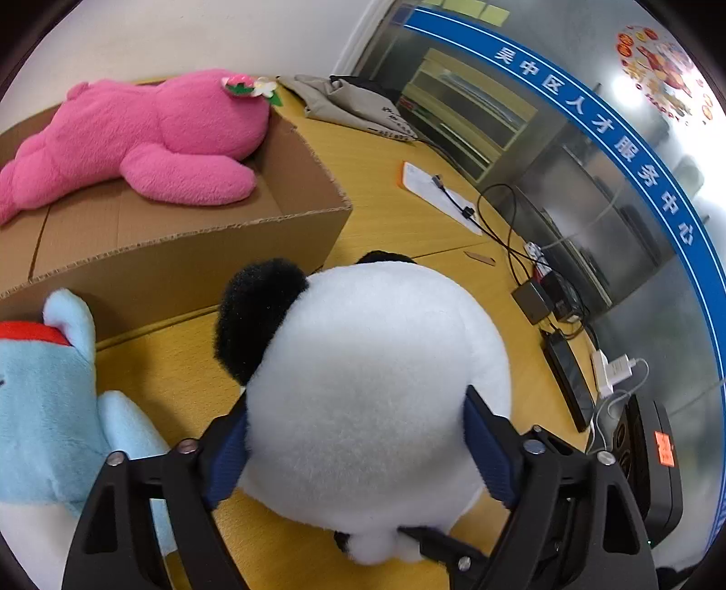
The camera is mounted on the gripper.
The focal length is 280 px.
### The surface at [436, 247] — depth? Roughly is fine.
38 cm

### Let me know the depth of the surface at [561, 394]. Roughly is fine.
34 cm

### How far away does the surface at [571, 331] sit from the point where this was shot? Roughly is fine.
48 cm

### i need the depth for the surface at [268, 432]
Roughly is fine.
9 cm

